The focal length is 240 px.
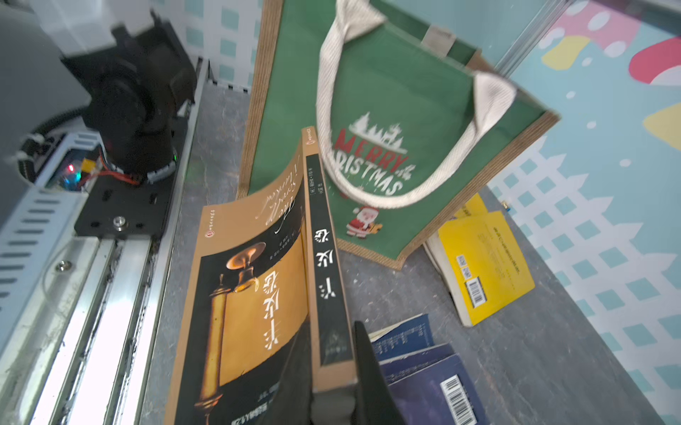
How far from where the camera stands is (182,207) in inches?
11.11

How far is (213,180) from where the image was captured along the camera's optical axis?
1.059 feet

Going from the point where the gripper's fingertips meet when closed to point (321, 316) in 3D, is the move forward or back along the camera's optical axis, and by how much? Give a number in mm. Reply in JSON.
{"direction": "back", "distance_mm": 24}

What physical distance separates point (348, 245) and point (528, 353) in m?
0.316

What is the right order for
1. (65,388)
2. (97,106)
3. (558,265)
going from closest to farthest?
(65,388), (97,106), (558,265)

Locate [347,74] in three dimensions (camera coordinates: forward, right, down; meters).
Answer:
(0.192, 0.010, -0.098)

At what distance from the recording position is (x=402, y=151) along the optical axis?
0.233 m

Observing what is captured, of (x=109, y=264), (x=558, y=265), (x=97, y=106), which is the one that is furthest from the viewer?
(x=558, y=265)

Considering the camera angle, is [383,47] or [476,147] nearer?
[383,47]

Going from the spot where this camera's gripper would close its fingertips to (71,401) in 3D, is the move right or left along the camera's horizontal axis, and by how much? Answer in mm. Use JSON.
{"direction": "left", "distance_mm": 187}

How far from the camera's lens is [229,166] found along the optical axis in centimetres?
34.7

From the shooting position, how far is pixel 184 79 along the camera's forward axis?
0.744 ft

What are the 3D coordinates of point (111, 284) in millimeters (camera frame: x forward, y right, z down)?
(215, -202, 67)

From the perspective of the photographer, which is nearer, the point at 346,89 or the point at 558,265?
the point at 346,89

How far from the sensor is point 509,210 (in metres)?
0.647

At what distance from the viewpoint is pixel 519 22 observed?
590mm

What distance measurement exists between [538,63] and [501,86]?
0.632m

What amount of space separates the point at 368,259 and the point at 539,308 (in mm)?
352

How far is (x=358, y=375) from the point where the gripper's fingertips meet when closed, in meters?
0.034

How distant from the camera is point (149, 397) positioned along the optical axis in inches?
7.20

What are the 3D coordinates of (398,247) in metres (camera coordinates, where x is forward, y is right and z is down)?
(0.322, 0.086, 0.052)

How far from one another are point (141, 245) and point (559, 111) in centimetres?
83.8

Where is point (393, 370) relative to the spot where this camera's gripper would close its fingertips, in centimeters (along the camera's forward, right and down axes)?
(14.2, 5.8, 10.2)

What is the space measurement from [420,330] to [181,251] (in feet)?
0.936

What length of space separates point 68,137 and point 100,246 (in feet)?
0.475

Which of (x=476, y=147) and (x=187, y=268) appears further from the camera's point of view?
(x=187, y=268)

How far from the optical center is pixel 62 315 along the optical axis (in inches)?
7.49
